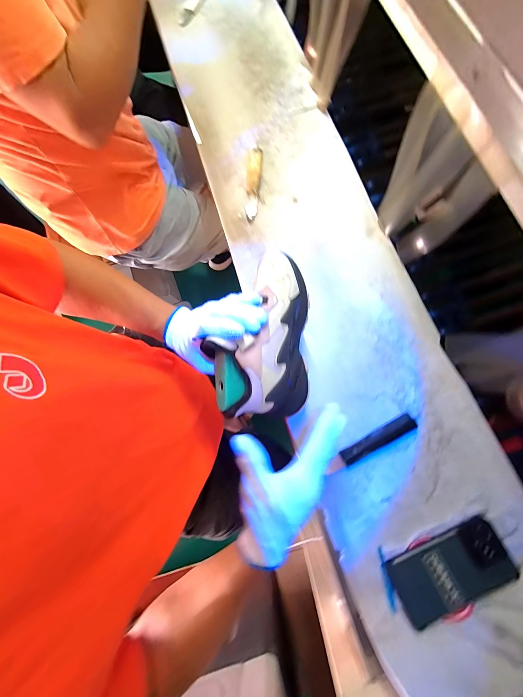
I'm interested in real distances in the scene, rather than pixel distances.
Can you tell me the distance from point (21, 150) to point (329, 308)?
640mm

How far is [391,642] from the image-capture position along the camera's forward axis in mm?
341

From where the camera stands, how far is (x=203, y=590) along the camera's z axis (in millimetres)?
337

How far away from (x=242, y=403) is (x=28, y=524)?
212 mm

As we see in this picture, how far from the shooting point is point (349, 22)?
0.442 m

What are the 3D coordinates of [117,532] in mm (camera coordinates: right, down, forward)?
(-143, 183, 258)

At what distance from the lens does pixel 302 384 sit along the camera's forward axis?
38.2cm

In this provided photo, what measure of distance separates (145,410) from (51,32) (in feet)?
1.716

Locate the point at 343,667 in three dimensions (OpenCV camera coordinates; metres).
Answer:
(0.125, 0.490, 0.398)

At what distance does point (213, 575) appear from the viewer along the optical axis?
1.118 ft

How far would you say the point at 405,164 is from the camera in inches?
16.18

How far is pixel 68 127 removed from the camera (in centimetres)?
42.2

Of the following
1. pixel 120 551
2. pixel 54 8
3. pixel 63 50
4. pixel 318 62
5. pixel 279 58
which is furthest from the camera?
pixel 279 58

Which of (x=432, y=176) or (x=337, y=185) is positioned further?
(x=337, y=185)

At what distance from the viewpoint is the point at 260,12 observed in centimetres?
68.3

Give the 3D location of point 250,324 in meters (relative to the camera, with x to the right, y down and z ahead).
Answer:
(-0.014, -0.031, 0.331)

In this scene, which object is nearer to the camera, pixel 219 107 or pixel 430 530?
pixel 430 530

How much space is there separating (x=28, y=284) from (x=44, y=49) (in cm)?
31.9

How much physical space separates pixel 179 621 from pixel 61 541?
239 millimetres

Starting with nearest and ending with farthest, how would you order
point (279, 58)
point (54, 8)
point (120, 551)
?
point (120, 551) < point (54, 8) < point (279, 58)

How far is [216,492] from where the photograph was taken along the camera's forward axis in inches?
20.13

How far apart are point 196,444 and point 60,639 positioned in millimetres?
279

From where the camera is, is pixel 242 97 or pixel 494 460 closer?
pixel 494 460
